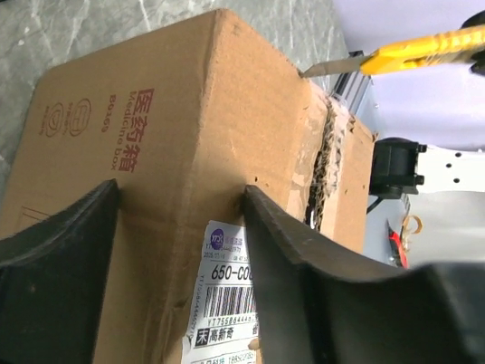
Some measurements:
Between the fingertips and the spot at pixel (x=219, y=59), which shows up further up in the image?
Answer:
the spot at pixel (x=219, y=59)
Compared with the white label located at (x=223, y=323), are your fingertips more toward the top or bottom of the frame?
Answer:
top
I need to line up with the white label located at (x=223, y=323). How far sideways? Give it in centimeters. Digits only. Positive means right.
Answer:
1.8
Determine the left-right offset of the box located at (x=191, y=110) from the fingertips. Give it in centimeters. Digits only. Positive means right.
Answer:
0.4
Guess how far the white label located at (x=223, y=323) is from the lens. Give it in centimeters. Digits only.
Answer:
14.1
